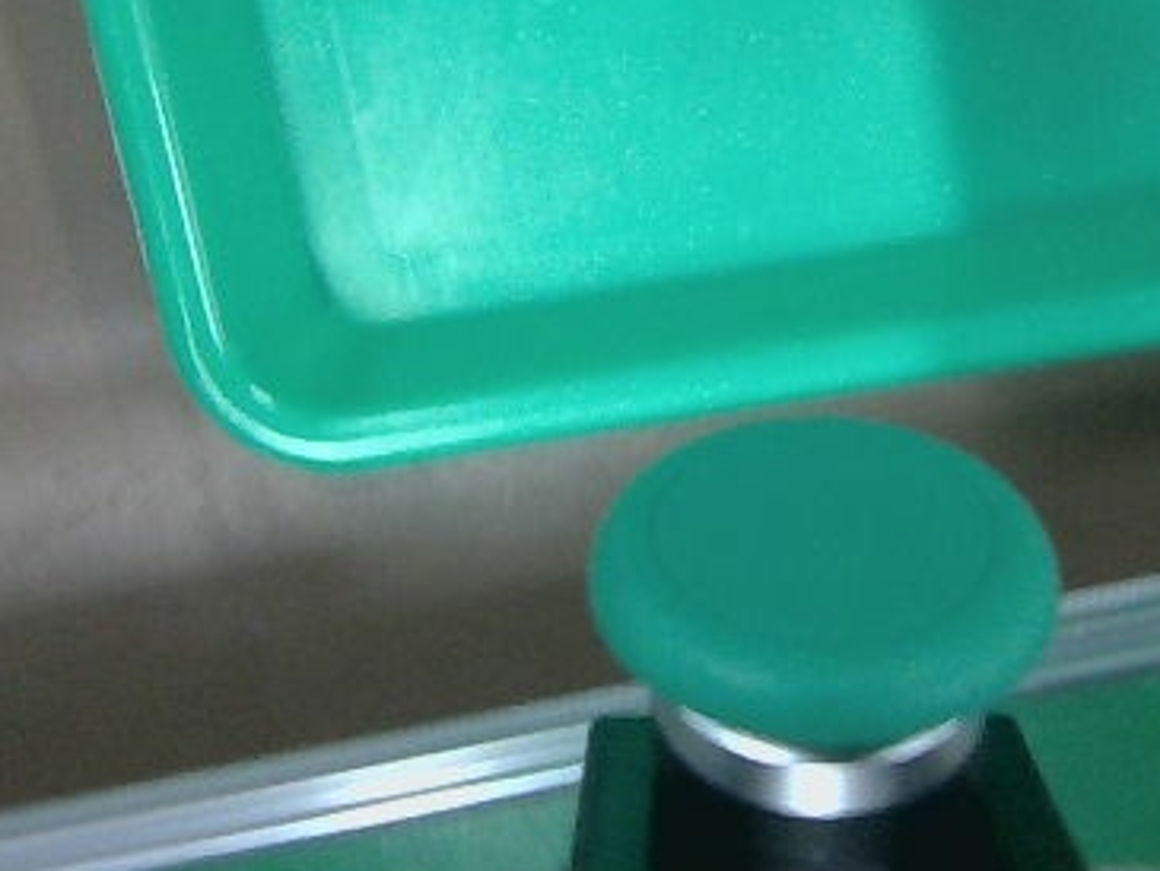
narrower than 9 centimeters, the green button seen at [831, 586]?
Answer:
Yep.
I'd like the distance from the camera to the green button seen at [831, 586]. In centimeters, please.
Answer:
13.0 centimeters.
